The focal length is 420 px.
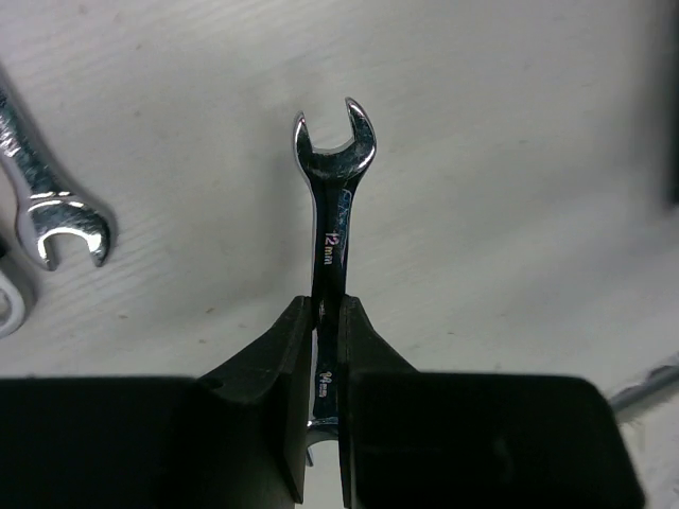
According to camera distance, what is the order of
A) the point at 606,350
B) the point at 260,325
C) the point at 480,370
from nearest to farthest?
the point at 260,325, the point at 480,370, the point at 606,350

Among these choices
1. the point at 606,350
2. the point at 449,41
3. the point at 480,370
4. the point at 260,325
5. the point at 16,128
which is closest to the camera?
the point at 16,128

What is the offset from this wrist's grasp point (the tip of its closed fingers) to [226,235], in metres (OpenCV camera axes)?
(-0.039, -0.026, 0.011)

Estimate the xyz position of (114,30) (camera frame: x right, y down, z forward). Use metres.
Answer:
(-0.069, -0.069, 0.123)

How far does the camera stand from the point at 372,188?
6.68 inches

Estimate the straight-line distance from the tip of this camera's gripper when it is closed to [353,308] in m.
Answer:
0.023

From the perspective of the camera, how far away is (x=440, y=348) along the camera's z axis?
21.9 centimetres

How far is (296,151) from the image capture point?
4.84 inches

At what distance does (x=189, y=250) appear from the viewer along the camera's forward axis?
0.521 feet

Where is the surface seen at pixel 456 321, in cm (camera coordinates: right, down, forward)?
(5.9, 3.2, 21.5)

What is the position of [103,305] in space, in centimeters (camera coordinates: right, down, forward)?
(-9.2, 1.8, 15.8)

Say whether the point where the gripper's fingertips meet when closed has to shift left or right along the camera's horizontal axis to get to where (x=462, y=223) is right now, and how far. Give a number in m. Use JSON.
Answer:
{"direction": "right", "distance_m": 0.061}

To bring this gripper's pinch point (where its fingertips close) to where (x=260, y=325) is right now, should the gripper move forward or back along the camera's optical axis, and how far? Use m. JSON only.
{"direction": "forward", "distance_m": 0.032}

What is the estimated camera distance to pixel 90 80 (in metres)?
0.127

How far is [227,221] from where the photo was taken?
6.23 inches

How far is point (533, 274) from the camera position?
0.709ft

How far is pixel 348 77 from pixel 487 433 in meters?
0.142

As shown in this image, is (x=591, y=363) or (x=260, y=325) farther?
(x=591, y=363)

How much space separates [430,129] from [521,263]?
90 mm

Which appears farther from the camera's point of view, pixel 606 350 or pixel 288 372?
pixel 606 350

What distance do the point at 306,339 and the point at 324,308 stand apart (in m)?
0.028

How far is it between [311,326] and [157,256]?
0.226 ft

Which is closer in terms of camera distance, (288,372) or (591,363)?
(288,372)

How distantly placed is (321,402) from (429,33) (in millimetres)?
138

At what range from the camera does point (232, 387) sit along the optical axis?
0.069 metres

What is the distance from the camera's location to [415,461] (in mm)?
30

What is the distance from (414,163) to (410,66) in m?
0.037
